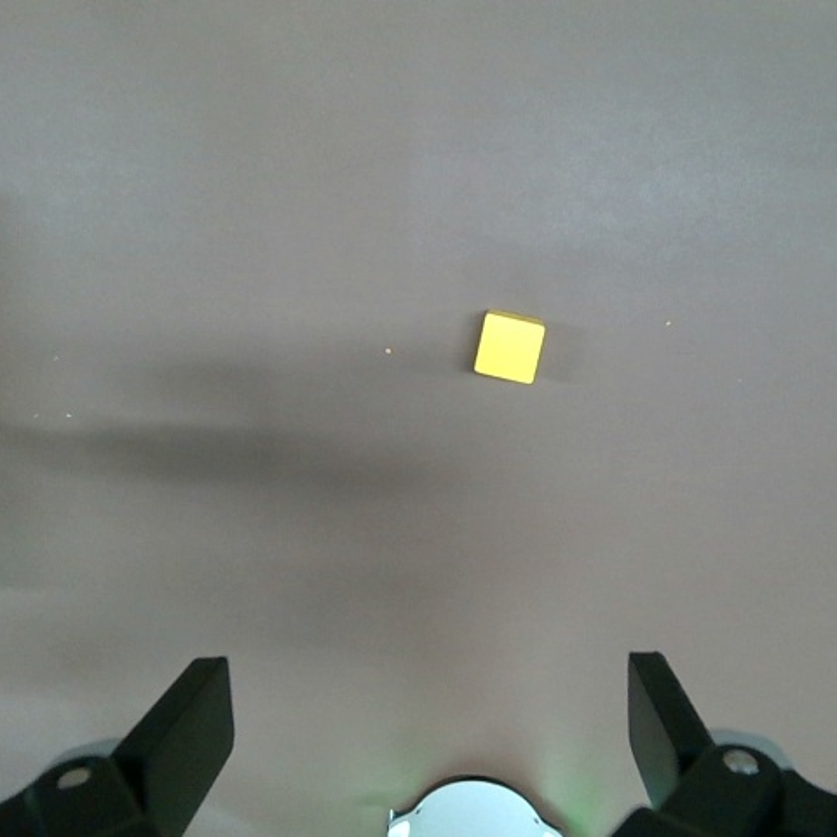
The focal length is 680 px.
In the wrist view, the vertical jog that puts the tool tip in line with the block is 8 cm up.
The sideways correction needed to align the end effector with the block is 4 cm right.
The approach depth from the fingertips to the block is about 40 cm.
